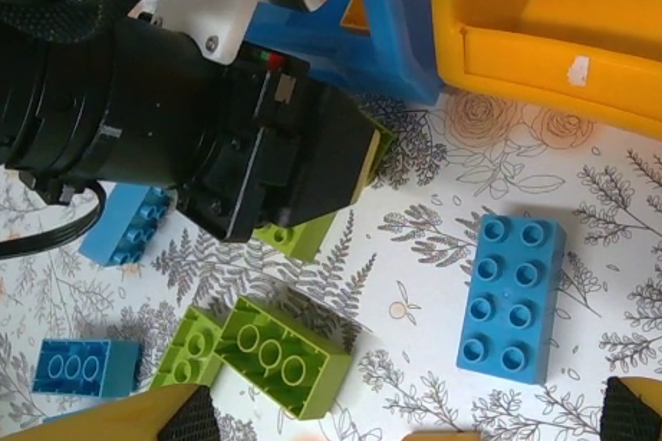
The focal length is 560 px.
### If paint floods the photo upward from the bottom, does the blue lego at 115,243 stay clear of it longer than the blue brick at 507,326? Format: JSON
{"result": "yes"}

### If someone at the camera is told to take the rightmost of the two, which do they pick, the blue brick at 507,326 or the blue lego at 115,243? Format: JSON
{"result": "the blue brick"}

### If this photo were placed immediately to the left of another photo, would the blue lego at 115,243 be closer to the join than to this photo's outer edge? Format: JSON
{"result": "no"}

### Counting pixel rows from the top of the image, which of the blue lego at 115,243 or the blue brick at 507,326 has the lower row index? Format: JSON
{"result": "the blue lego"}

